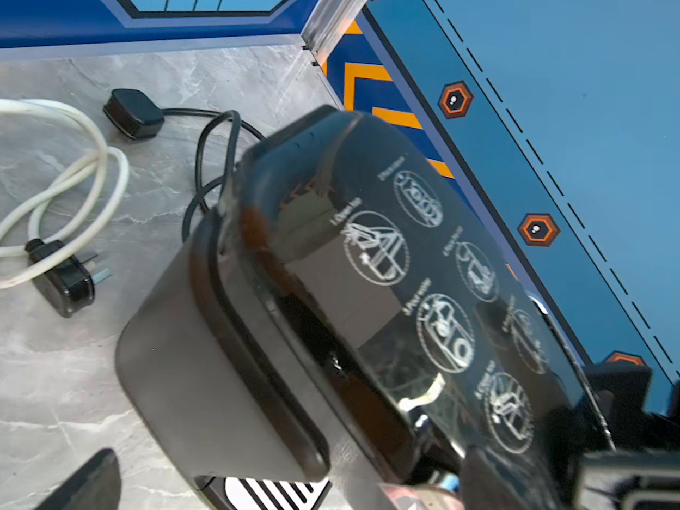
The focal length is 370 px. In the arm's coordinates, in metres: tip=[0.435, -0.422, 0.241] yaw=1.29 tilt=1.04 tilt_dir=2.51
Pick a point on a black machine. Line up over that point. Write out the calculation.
Black machine: pixel (339, 343)
Where the gripper would land: (140, 464)
Offset right in the picture: about 0.008 m
Offset up in the picture: about 0.029 m
Picture right, in the arm's axes = (cos(yaw), sin(yaw)) = (cos(1.29), sin(1.29)) = (0.277, 0.961)
Picture up, in the arm's axes = (-sin(yaw), cos(yaw)) = (-0.961, 0.277)
Move = offset right * picture right + offset up * picture up = 0.008 * (0.277, 0.961) + 0.029 * (-0.961, 0.277) = (-0.026, 0.016) m
New position = tip + move = (0.435, -0.422) + (-0.026, 0.016) = (0.409, -0.406) m
Length of the move = sqrt((-0.026)^2 + 0.016^2) = 0.031 m
Lined up to begin with (within 0.02 m)? 0.031 >= 0.02, so no
